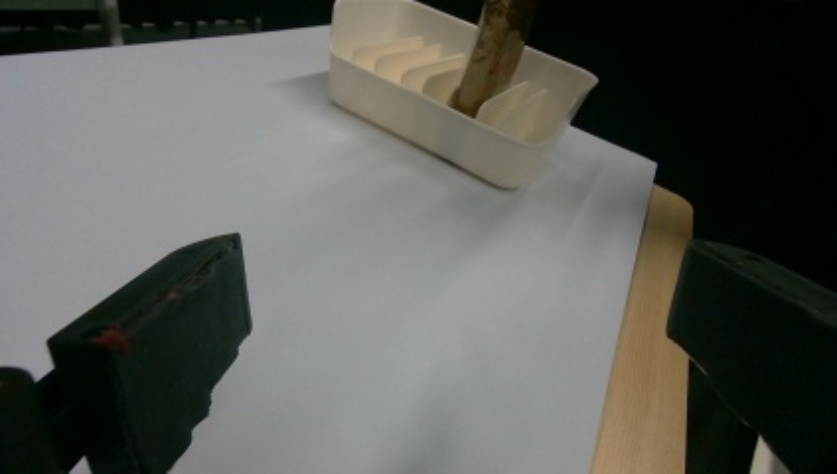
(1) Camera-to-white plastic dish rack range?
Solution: 39.5 centimeters
